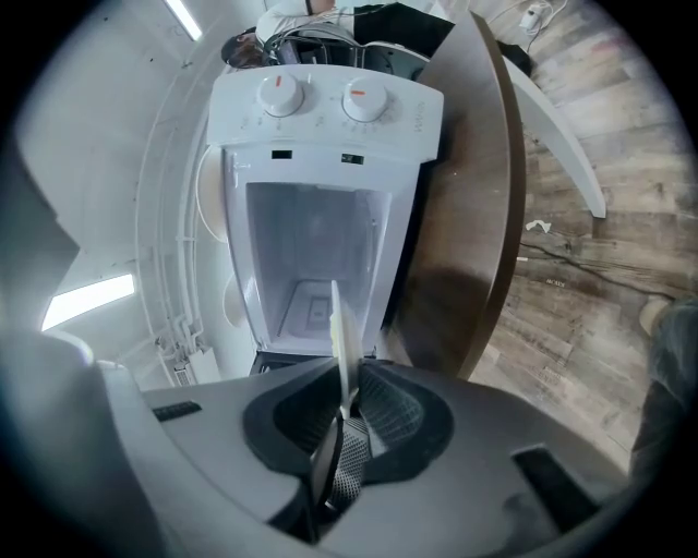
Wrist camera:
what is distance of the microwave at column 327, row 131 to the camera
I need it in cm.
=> 12.6 cm.
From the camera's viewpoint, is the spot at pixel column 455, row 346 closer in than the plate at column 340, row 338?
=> No.
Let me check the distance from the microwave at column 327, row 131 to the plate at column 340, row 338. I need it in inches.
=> 7.1 in.
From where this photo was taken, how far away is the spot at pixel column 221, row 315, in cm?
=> 220.6 cm.
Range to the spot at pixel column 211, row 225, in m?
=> 0.157 m.
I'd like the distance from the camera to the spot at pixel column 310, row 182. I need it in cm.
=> 16.8 cm.
